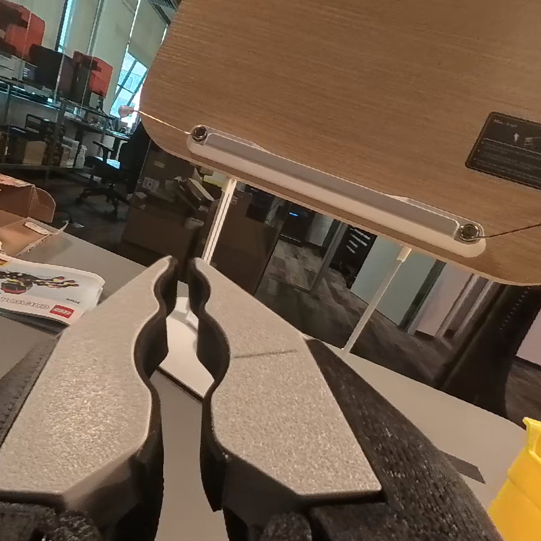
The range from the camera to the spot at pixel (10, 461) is 2.3 inches.
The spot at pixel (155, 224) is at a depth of 110.0 inches.
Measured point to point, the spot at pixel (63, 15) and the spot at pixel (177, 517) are 237.5 inches apart.
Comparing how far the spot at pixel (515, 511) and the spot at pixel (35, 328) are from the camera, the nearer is the spot at pixel (515, 511).
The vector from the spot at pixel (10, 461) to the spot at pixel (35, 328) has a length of 9.9 inches.
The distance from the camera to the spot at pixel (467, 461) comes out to 15.1 inches.
